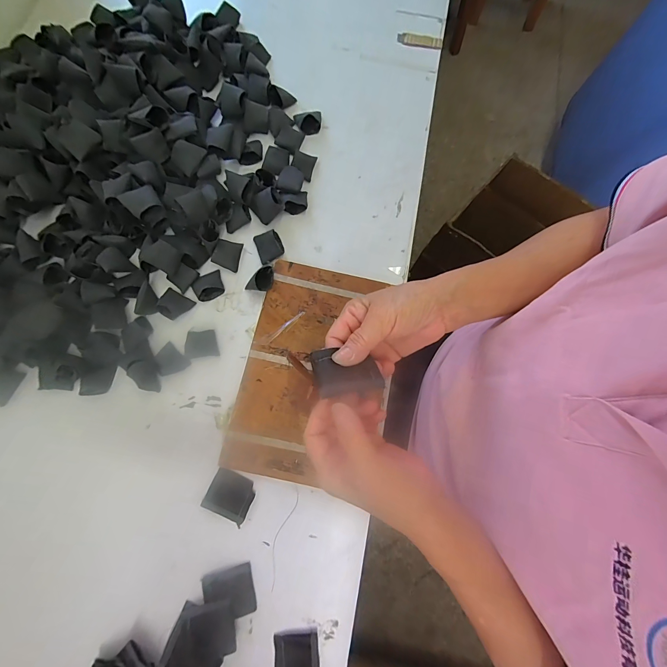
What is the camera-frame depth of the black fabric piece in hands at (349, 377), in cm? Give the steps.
Opposite edges: (313, 376), (383, 376)
Actual span across the view ≈ 5.9 cm
Span in the image = 383 - 313 = 70 px
Focal length ≈ 320 px
Depth = focal length · actual span / span in the image = 320 · 5.9 / 70 = 27.0 cm
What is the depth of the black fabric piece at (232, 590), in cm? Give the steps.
Opposite edges: (238, 564), (238, 618)
Actual span across the view ≈ 6.1 cm
Span in the image = 618 - 564 = 54 px
Depth = focal length · actual span / span in the image = 320 · 6.1 / 54 = 36.1 cm
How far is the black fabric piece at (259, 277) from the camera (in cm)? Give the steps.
Opposite edges: (247, 282), (273, 282)
Actual span across the view ≈ 3.5 cm
Span in the image = 273 - 247 = 26 px
Depth = focal length · actual span / span in the image = 320 · 3.5 / 26 = 43.1 cm
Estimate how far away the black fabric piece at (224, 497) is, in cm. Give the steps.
Opposite edges: (241, 475), (220, 516)
Actual span across the view ≈ 5.4 cm
Span in the image = √((241 - 220)² + (516 - 475)²) = 46 px
Depth = focal length · actual span / span in the image = 320 · 5.4 / 46 = 37.6 cm
